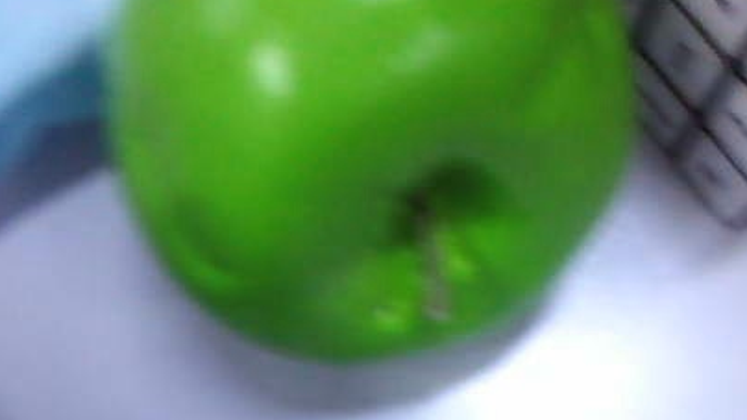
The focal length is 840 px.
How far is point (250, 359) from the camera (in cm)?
16.5
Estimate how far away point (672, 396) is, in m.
0.161
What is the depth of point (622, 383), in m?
0.162
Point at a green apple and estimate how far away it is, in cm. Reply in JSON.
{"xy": [372, 121], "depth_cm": 9.9}
